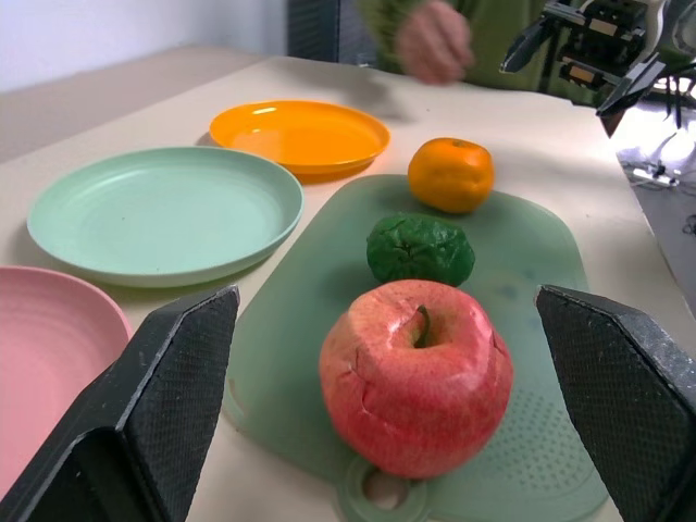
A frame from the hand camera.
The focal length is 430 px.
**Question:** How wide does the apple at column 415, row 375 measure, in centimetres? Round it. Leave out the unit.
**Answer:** 7

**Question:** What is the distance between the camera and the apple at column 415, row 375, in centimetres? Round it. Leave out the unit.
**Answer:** 15

